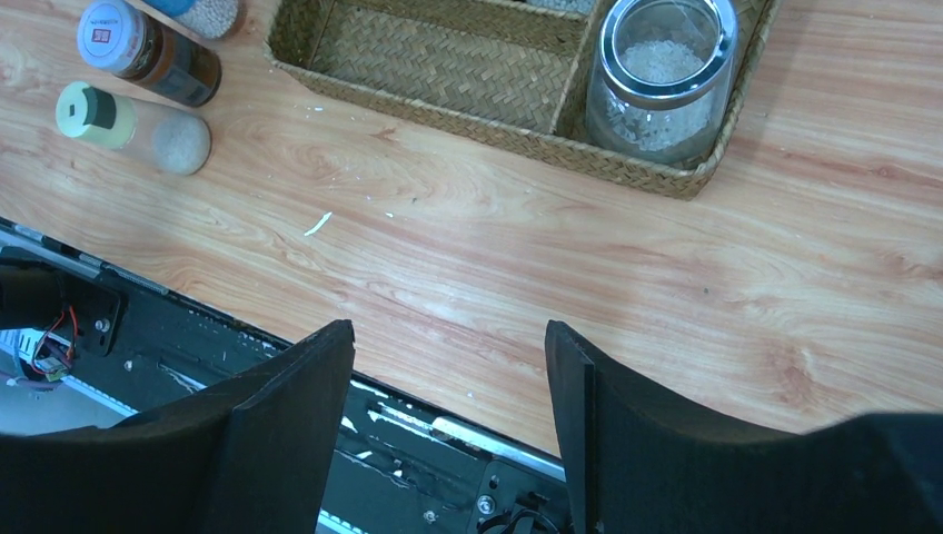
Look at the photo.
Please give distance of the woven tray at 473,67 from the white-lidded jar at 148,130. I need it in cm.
29.0

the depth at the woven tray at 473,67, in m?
0.392

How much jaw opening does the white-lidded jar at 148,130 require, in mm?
50

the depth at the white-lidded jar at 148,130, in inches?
16.4

